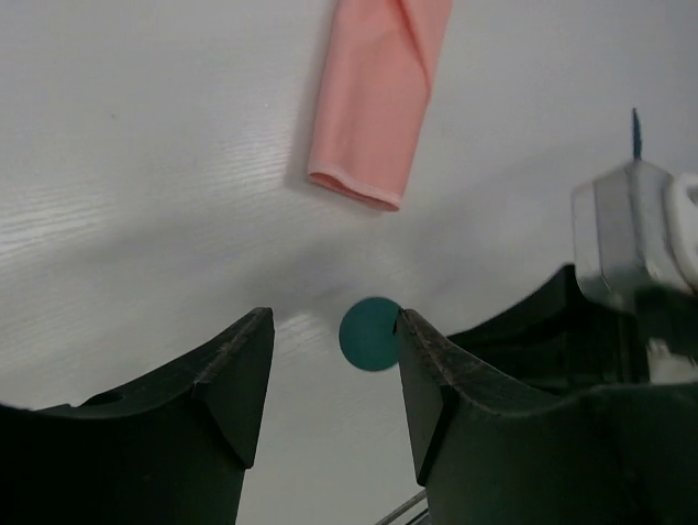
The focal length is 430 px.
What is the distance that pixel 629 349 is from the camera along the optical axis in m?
0.164

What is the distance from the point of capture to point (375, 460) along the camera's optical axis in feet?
1.107

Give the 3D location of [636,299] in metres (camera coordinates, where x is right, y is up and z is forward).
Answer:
(0.088, -0.011, 0.130)

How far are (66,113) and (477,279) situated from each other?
0.321m

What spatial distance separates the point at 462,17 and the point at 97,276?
13.47 inches

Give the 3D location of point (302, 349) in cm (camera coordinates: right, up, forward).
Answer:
(-3.3, -6.2, 30.4)

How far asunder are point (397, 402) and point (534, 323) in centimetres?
17.4

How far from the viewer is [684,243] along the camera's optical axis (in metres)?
0.117

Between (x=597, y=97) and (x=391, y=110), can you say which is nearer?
(x=391, y=110)

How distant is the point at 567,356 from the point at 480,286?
8.36 inches

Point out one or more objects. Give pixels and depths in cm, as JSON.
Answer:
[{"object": "case", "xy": [376, 96], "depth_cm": 30.3}]

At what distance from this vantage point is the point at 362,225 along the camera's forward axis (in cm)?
32.4

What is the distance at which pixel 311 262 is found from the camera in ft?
1.001

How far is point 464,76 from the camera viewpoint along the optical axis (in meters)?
0.365

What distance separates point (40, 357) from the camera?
9.12 inches

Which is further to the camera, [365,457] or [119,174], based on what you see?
[365,457]

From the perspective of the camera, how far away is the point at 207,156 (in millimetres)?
269

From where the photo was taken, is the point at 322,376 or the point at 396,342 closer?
the point at 396,342
